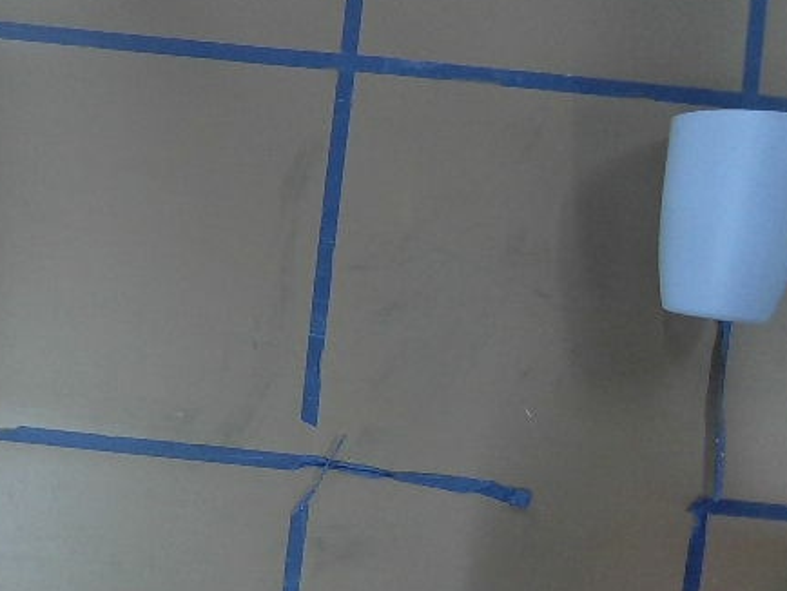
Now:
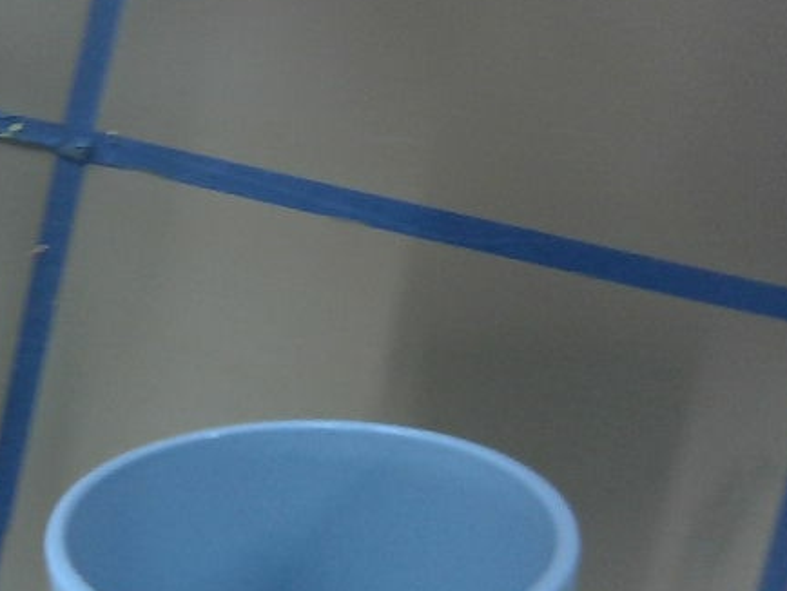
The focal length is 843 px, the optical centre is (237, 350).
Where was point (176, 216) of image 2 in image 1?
out of view
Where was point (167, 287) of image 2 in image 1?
out of view
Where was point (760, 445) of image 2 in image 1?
[318, 136]
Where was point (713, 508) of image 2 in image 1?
[299, 173]
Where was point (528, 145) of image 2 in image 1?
out of view
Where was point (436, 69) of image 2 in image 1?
out of view
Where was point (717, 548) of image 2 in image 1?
[304, 193]
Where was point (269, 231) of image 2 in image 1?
[48, 57]
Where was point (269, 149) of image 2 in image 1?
[42, 14]
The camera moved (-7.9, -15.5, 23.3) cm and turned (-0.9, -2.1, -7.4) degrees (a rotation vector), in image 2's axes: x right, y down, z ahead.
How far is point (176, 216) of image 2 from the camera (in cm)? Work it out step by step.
In image 1: out of view, so can't triangulate
Depth by eye ≈ 26.6 cm
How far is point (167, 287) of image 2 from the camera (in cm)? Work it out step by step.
In image 1: out of view, so can't triangulate
Depth by eye ≈ 26.7 cm
